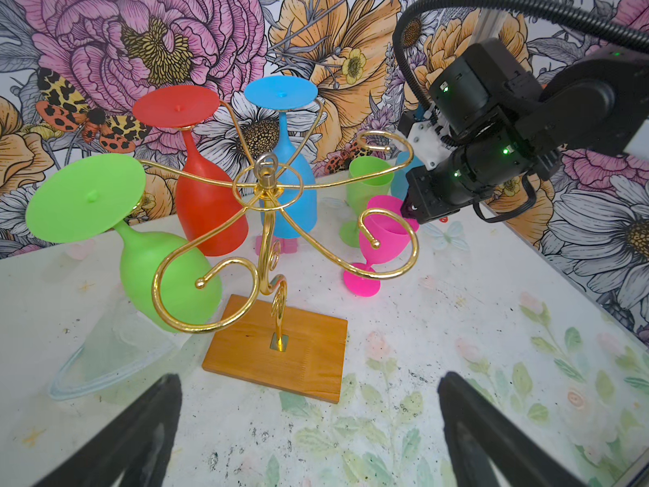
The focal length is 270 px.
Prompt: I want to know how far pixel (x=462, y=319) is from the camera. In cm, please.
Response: I'd say 52.7 cm.

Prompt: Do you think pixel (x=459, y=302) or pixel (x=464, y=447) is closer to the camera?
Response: Pixel (x=464, y=447) is closer to the camera.

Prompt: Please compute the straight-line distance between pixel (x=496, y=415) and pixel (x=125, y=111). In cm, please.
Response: Looks like 60.8 cm.

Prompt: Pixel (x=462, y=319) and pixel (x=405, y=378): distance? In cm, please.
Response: About 16.4 cm, straight-line.

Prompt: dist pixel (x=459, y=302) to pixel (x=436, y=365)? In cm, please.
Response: My estimate is 13.8 cm.

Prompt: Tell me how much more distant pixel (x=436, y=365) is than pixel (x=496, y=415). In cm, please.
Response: It's 39.4 cm farther away.

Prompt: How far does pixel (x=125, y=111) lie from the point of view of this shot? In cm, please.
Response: Around 45.8 cm.

